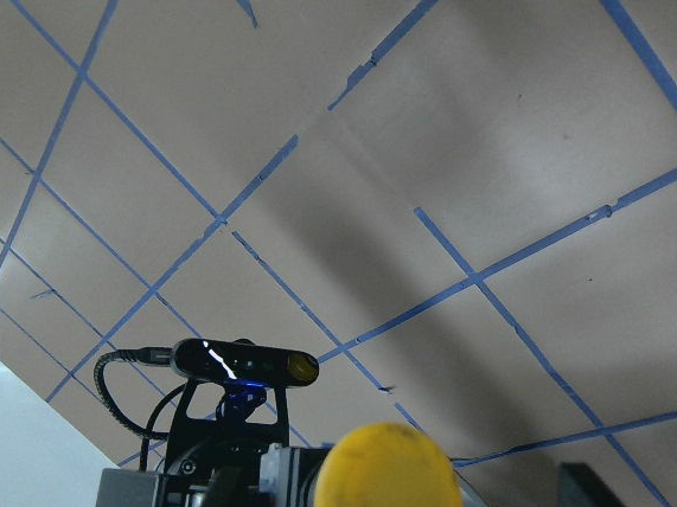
(1) Checking: how far is the yellow cap at (387, 492) from my camera right now? Round it.
Solution: Approximately 0.13 meters
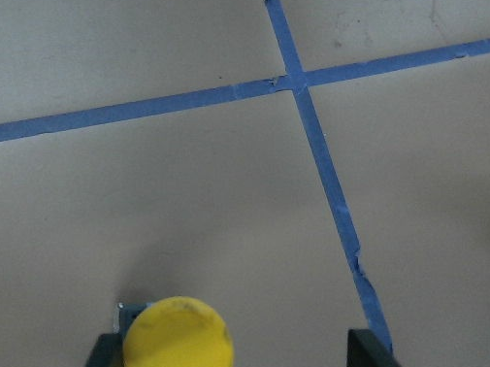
(2) Checking: how far is the yellow cap from my camera right now? Round it.
Solution: Approximately 0.15 meters
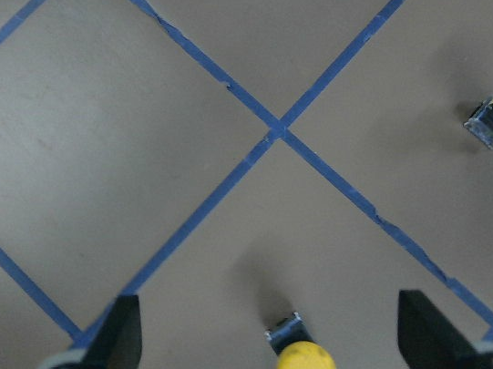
(3) Checking: how far is the yellow cap from my camera right now? Round it.
Solution: Approximately 0.31 meters
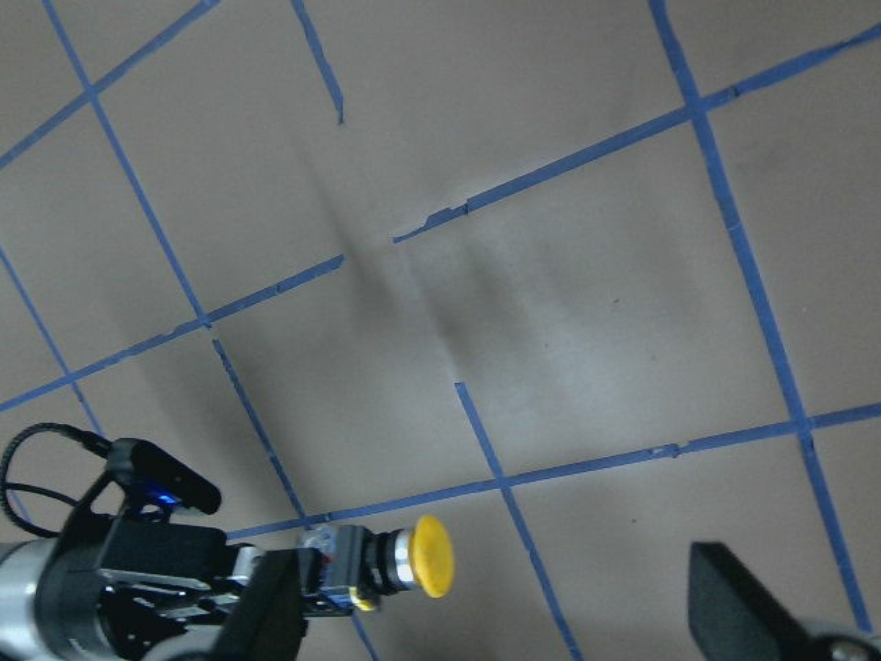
(4) Checking: how far is the yellow cap at (432, 561) from my camera right now? Round it.
Solution: Approximately 0.35 meters
